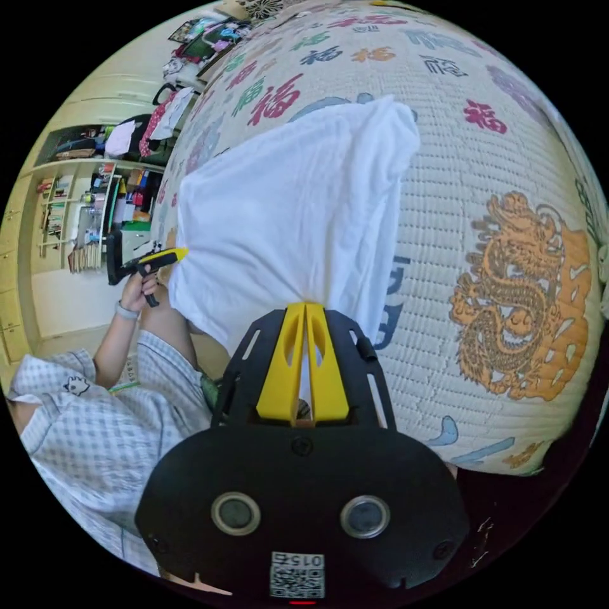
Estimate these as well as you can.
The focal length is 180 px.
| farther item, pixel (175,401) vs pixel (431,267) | Pixel (175,401) |
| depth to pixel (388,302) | 147 millimetres |
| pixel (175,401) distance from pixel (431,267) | 496 millimetres |
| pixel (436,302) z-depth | 123 millimetres |
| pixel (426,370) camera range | 131 millimetres |
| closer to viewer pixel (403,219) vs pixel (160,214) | Pixel (403,219) |
